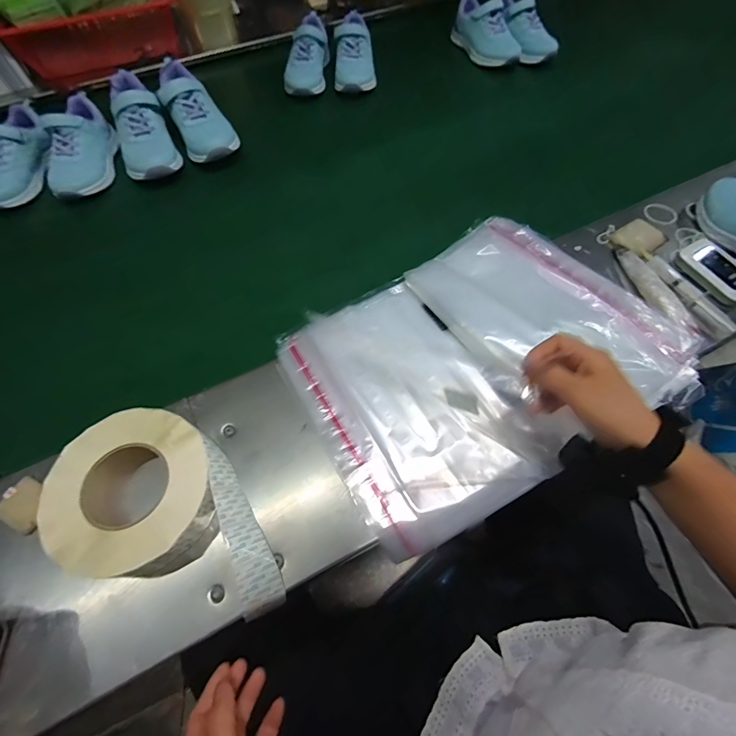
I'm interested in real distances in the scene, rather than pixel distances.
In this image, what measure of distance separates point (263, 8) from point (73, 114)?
28.00 inches

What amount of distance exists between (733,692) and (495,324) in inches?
13.80

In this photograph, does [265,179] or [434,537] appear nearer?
[434,537]

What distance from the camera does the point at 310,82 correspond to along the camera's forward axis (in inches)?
30.32

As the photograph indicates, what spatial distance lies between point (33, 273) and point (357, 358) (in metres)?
0.597

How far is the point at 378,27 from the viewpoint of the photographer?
964 millimetres

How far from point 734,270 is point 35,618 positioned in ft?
2.973

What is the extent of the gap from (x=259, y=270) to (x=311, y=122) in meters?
0.315

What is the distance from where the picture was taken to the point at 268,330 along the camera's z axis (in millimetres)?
876

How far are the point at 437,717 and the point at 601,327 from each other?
1.416ft

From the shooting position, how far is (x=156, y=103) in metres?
0.670

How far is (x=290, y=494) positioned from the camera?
409 mm

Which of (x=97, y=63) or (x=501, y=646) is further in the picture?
(x=97, y=63)

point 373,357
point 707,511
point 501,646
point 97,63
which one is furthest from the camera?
point 97,63

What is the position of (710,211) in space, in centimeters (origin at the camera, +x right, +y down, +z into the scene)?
(50.8, -23.2, 57.6)

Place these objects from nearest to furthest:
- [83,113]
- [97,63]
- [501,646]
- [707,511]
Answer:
1. [707,511]
2. [501,646]
3. [83,113]
4. [97,63]

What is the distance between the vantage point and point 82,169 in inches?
25.07

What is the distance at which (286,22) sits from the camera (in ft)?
3.510

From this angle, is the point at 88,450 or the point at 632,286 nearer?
the point at 88,450

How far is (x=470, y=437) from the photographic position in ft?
1.414

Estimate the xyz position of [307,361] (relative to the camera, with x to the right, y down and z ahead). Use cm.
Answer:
(-7.4, -0.8, 47.5)

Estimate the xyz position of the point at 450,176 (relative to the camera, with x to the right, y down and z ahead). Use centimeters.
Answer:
(15.0, -34.8, 70.6)

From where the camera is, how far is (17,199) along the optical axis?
0.634 metres
